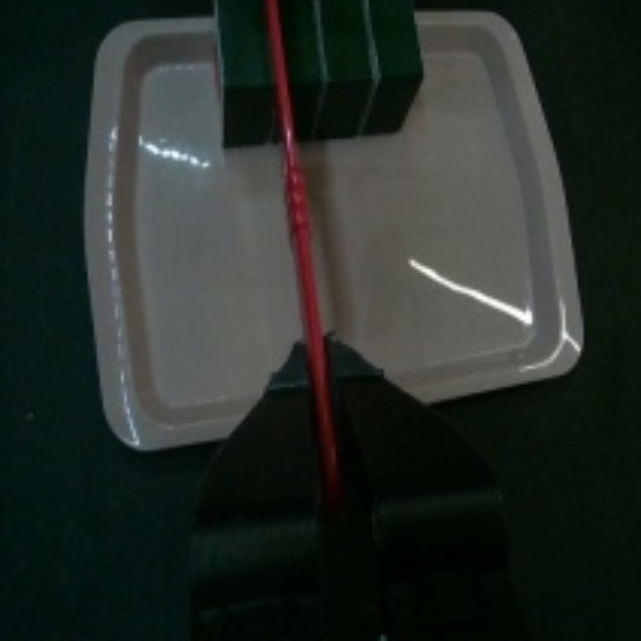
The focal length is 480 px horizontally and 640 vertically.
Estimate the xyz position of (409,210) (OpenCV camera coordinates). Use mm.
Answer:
(47, -44, 248)

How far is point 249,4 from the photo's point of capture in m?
0.209

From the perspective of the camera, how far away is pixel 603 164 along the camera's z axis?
272 millimetres

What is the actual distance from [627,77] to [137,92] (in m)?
0.285

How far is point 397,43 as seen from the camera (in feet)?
0.714

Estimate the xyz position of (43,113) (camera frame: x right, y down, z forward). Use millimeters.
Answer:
(-135, -76, 226)

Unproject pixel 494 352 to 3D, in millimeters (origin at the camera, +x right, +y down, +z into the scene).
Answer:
(89, 12, 244)

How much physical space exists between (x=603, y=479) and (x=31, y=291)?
287 millimetres

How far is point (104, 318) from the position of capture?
21.1cm

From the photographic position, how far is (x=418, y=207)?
0.249 m

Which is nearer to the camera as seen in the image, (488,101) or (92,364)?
(92,364)

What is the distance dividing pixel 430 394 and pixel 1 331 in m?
0.198

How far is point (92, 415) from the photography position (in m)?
0.210

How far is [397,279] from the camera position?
24.1cm

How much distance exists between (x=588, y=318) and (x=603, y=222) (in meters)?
0.045

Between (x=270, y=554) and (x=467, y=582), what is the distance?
31 millimetres

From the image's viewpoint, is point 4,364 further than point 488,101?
No

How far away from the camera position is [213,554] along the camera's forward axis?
74 mm

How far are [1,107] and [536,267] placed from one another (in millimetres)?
277

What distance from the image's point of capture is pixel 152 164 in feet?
0.753
